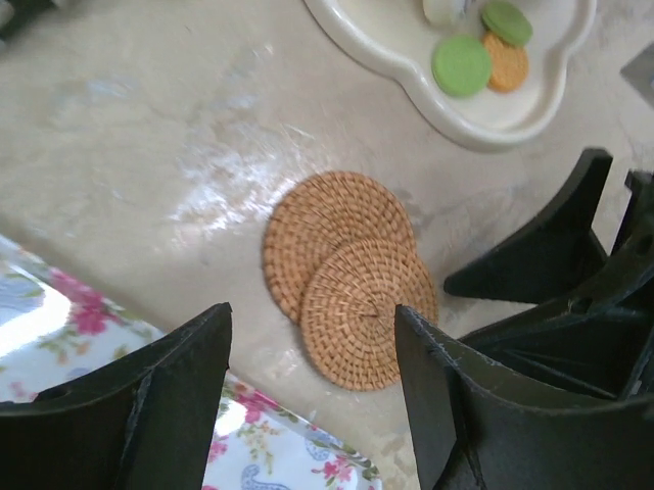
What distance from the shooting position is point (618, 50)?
1.263 feet

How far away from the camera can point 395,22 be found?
28.2cm

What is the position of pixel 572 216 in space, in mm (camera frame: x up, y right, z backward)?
(18, 138, -228)

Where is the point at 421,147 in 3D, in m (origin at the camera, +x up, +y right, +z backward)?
(0.073, 0.064, -0.290)

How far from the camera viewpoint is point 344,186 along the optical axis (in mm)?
259

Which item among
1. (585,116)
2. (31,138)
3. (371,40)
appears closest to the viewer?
(31,138)

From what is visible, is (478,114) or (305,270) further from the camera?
(478,114)

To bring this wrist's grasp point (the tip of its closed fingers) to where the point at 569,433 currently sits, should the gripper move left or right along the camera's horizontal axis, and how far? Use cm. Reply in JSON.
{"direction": "right", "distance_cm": 3.5}

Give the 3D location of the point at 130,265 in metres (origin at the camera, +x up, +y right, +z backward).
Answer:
(-0.010, -0.109, -0.213)

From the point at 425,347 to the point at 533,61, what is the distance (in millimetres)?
328

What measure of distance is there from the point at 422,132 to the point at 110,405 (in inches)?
10.64

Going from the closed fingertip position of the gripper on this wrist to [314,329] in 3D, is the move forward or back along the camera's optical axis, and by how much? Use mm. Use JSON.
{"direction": "forward", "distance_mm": 90}

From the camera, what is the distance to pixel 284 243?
24.2cm

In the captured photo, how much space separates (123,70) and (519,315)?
244 mm

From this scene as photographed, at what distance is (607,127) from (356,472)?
375 millimetres

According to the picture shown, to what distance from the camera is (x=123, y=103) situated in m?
0.216

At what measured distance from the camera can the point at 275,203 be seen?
0.807 feet

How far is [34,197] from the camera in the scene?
0.198 meters

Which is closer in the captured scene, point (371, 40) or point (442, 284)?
point (371, 40)

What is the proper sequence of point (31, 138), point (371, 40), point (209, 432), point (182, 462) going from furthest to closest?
point (371, 40)
point (31, 138)
point (209, 432)
point (182, 462)

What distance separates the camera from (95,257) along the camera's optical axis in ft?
0.679

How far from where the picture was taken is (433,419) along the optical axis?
0.094m

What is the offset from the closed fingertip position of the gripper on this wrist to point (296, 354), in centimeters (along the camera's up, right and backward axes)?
(-4.1, -1.4, -9.7)

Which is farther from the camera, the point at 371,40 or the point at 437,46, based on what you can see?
the point at 437,46

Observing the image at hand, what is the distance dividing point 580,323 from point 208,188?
0.658ft

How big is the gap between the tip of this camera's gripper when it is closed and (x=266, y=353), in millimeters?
104

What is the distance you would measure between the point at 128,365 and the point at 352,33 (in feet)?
0.810
